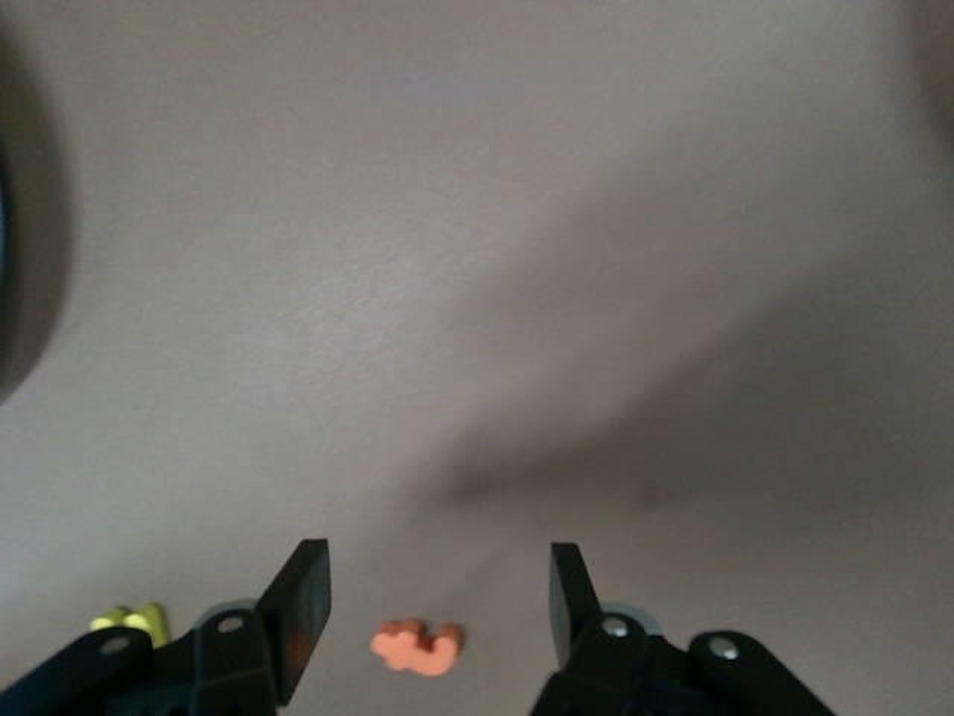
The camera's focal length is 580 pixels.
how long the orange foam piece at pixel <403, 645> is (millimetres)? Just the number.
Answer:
32
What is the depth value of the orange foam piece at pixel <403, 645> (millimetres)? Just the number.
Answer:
211
